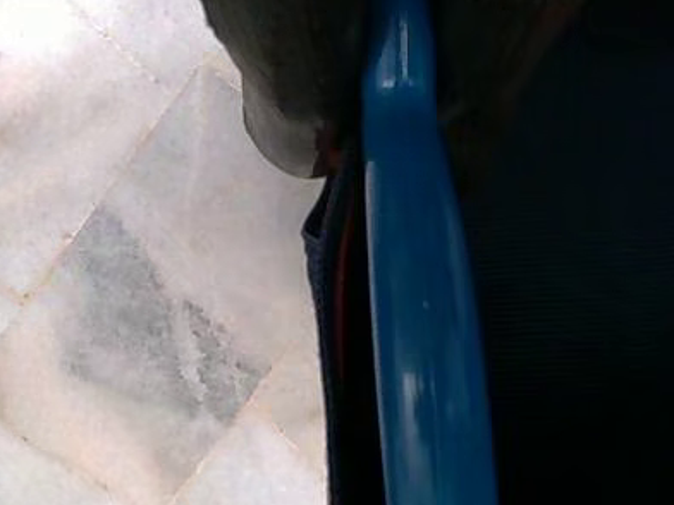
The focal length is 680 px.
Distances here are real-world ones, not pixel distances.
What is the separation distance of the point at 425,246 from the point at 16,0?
0.75m

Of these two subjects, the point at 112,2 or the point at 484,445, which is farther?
the point at 112,2

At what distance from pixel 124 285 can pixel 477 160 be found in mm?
667

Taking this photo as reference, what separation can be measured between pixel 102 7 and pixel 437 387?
2.338ft

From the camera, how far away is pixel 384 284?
0.206 feet

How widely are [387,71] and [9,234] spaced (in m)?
0.72

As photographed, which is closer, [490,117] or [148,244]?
[490,117]

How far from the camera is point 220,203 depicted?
2.257ft

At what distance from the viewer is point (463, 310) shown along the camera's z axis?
62 mm

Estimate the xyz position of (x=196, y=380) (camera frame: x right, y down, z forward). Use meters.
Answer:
(-0.142, 0.130, 0.706)

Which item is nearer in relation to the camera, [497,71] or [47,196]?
[497,71]

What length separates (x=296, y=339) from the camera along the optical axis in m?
0.70

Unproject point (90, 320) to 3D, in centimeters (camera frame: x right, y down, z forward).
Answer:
(-25.2, 6.9, 70.3)

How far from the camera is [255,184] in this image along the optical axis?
68.6 cm

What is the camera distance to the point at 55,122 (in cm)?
68.7

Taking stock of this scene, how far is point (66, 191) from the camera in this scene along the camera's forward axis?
27.26 inches

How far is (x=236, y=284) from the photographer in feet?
2.28

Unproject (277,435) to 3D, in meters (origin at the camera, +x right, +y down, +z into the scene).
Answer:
(-0.060, 0.187, 0.712)

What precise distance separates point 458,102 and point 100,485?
0.74 metres

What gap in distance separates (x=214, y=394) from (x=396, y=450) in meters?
0.67

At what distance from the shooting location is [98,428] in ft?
2.34
